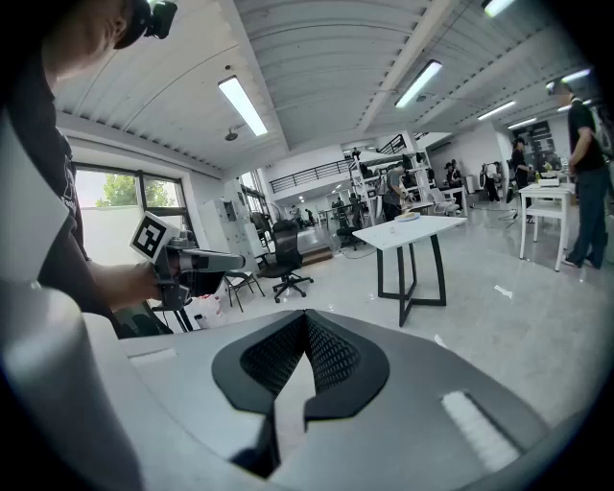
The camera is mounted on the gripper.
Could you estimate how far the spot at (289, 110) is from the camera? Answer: roughly 199.7cm
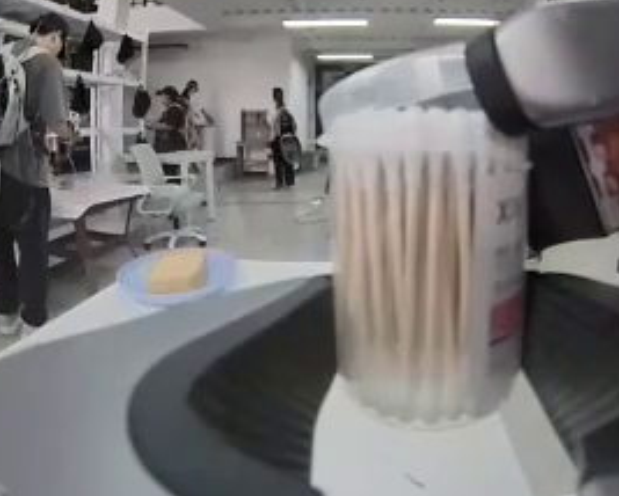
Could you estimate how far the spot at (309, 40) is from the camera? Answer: roughly 458.9cm
